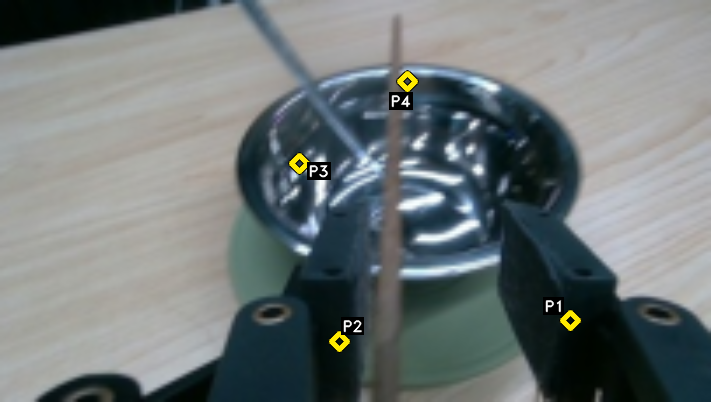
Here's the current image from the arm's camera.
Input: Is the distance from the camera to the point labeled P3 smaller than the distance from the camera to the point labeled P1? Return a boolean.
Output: false
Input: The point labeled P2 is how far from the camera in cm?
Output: 7.5
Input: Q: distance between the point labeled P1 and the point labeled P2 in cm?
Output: 3.7
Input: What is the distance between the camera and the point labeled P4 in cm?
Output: 23.1
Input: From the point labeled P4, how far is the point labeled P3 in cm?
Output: 7.1
